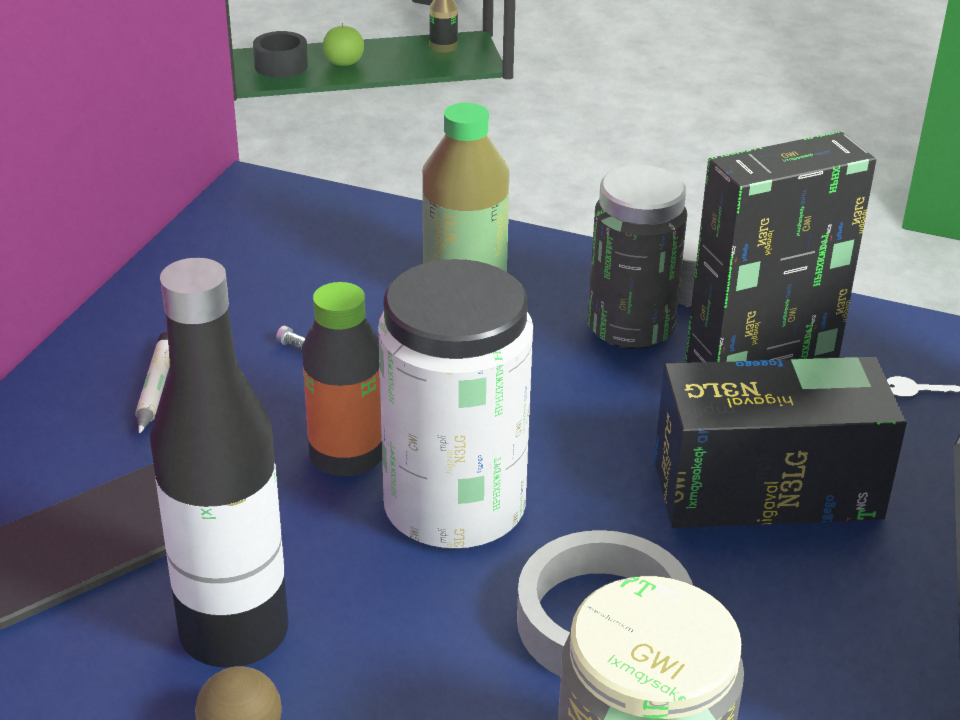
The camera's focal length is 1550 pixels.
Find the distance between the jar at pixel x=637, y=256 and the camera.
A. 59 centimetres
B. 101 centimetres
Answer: B.
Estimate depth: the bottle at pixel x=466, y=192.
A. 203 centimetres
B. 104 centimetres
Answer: B.
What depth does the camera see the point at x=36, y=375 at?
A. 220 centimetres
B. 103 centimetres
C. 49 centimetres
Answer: B.
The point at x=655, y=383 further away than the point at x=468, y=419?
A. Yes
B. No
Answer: A.
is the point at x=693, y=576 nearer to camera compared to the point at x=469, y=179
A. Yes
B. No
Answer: A.
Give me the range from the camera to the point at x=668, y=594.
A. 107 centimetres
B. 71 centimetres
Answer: B.
